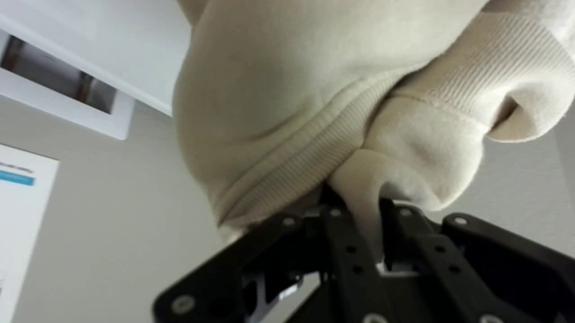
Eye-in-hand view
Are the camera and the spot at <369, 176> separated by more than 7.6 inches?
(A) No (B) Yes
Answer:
A
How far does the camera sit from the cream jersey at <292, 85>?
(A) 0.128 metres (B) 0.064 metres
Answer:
A
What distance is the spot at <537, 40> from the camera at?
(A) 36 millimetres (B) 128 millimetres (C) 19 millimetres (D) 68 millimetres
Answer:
B
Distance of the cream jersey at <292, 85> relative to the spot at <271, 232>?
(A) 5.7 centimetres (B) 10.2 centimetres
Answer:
A
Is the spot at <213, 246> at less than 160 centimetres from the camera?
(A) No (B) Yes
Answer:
B
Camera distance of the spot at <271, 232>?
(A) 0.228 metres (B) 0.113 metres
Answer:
B
